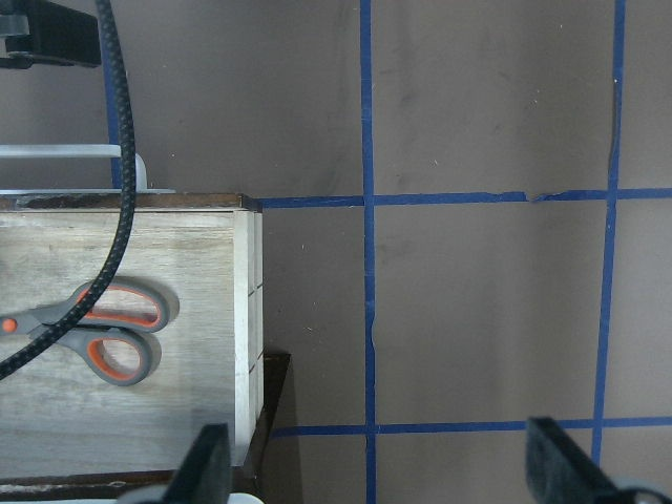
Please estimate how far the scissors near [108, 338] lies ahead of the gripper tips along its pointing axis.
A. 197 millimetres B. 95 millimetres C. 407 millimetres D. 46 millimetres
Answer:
A
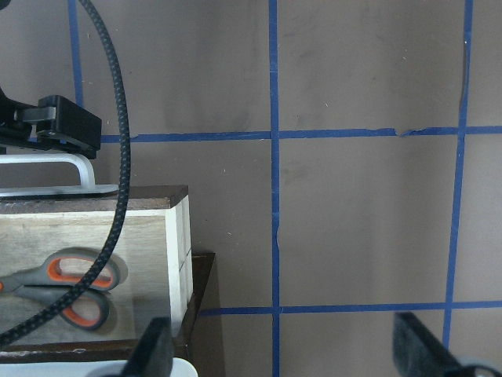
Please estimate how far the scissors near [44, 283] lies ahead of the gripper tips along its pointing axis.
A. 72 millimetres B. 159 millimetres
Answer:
B
